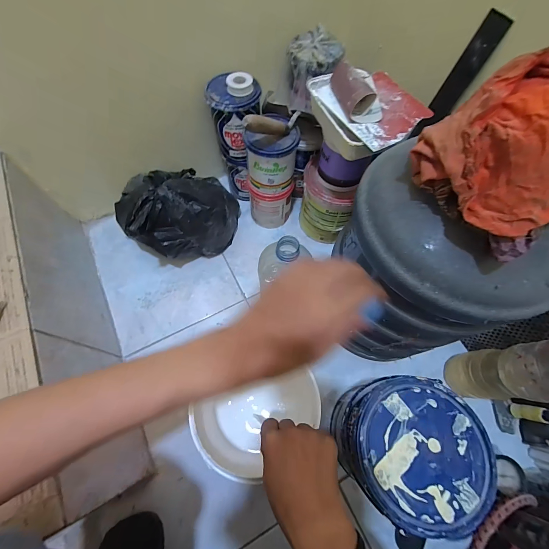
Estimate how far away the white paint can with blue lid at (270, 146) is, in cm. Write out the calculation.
Endpoints: (271, 114), (271, 193)
Physical size ≈ 16.7 cm
Size in the image = 193 − 114 = 79 px
Focal length ≈ 280 px
Depth = focal length × physical size ÷ size in the image = 280 × 16.7 ÷ 79 = 59.2 cm
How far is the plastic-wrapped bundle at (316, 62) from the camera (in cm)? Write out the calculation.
Endpoints: (335, 37), (291, 109)
Physical size ≈ 17.3 cm
Size in the image = √((335 − 291)² + (109 − 37)²) = 84 px
Depth = focal length × physical size ÷ size in the image = 280 × 17.3 ÷ 84 = 57.7 cm
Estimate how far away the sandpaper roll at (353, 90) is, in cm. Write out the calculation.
Endpoints: (333, 70), (368, 112)
Physical size ≈ 8.6 cm
Size in the image = √((368 − 333)² + (112 − 70)²) = 55 px
Depth = focal length × physical size ÷ size in the image = 280 × 8.6 ÷ 55 = 43.8 cm
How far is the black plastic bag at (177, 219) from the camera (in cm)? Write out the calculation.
Endpoints: (114, 212), (240, 212)
Physical size ≈ 28.3 cm
Size in the image = 240 − 114 = 126 px
Depth = focal length × physical size ÷ size in the image = 280 × 28.3 ÷ 126 = 62.9 cm
